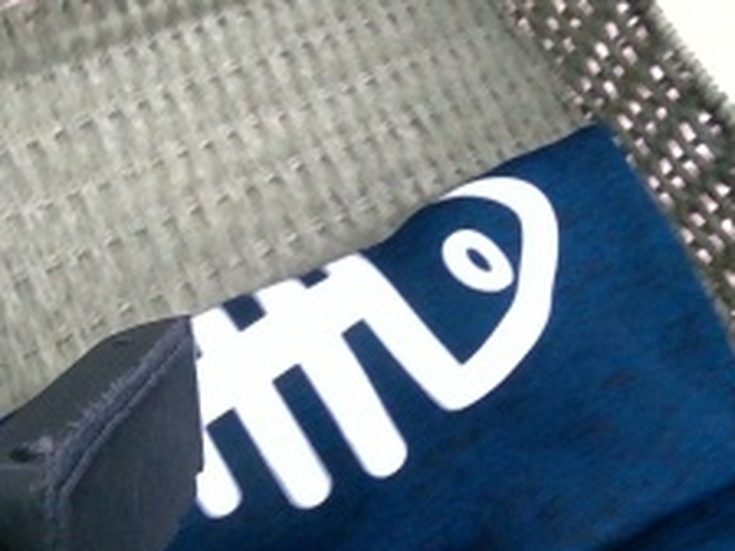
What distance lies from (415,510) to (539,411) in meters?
0.049

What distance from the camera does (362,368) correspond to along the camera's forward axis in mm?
226

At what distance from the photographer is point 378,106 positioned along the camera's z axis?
0.288 meters

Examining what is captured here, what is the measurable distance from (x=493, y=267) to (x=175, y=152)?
131mm

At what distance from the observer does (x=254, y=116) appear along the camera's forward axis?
285 mm

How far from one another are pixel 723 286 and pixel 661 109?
0.219 ft

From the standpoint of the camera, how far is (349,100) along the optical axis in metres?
0.289

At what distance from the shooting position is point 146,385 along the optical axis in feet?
0.278

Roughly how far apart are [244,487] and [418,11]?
0.207 m

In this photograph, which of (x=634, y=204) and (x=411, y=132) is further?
(x=411, y=132)

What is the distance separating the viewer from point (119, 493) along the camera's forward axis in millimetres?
78

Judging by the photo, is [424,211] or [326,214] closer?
[424,211]

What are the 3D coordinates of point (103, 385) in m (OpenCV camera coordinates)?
(-0.029, 0.012, 0.080)

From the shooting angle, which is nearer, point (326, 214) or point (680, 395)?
point (680, 395)

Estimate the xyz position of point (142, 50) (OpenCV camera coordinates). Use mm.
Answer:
(-89, -90, 297)

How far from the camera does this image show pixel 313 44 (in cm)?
30.0

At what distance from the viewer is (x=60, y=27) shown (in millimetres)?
299
